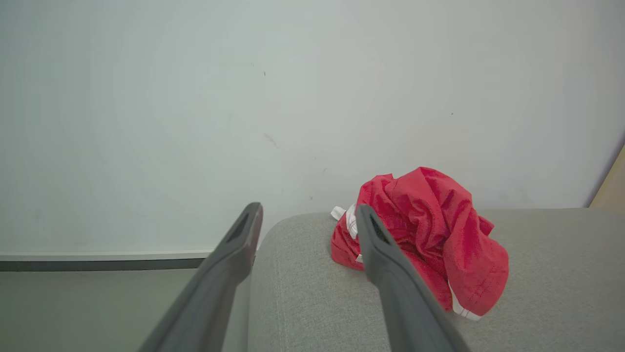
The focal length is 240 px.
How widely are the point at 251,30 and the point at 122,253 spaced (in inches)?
28.74

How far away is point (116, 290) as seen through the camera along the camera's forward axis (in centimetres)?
66.7

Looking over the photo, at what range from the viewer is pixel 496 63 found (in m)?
0.654

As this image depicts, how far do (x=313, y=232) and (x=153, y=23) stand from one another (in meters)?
0.561

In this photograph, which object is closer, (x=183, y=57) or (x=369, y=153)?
(x=183, y=57)

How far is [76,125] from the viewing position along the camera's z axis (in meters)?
0.550

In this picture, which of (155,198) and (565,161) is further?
(565,161)

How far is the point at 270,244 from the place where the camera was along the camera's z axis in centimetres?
43.1

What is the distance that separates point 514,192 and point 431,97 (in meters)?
0.560

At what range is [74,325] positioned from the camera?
55.7cm

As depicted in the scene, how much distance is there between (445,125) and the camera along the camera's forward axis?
2.345ft

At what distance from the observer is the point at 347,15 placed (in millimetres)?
551

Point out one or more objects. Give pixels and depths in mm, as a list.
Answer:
- clothing (429,229): 263 mm
- seat (312,294): 306 mm

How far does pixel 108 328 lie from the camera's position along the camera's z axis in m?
0.564

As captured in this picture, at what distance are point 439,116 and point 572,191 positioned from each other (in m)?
0.800

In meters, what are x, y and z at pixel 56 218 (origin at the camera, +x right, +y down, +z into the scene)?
(-0.715, 0.067, 0.635)

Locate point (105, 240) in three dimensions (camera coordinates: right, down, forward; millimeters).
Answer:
(-613, 136, 690)

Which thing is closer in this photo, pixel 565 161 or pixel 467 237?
pixel 467 237
